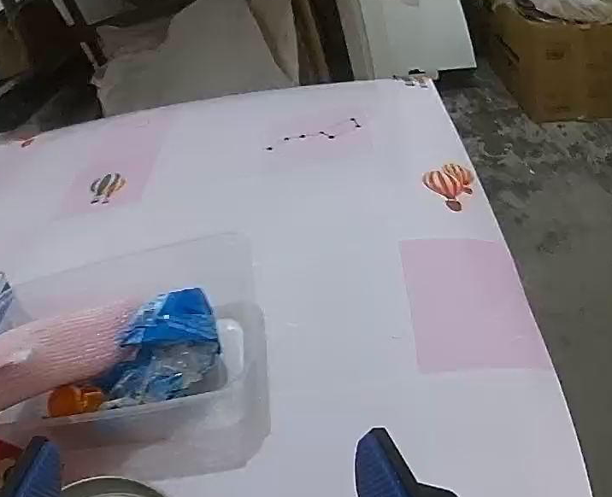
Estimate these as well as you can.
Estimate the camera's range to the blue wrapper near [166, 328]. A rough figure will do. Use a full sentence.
The distance from the camera to the blue wrapper near [166, 328] is 9 in.
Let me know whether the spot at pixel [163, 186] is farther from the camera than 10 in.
Yes
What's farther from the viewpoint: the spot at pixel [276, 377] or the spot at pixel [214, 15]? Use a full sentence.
Out of the spot at pixel [276, 377] and the spot at pixel [214, 15], the one further from the camera is the spot at pixel [214, 15].
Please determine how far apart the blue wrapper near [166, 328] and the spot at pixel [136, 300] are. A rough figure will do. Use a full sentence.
The vector from the blue wrapper near [166, 328] to the spot at pixel [136, 300] has a length of 1 in.
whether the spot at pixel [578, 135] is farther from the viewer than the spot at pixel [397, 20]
No
